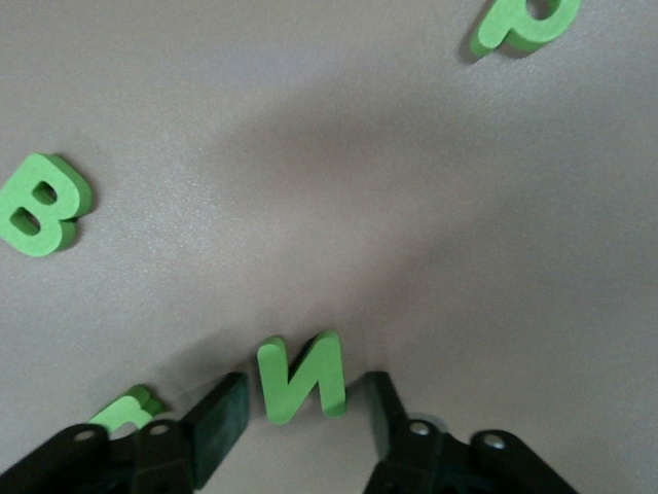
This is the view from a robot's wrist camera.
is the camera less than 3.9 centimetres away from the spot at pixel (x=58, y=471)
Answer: no
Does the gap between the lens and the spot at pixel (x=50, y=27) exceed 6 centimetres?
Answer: yes
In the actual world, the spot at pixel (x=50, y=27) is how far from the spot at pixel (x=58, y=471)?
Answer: about 13.0 centimetres
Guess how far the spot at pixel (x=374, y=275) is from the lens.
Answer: about 14.4 centimetres
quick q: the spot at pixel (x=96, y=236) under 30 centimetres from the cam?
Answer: yes
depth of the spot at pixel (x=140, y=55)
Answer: about 12.9 centimetres
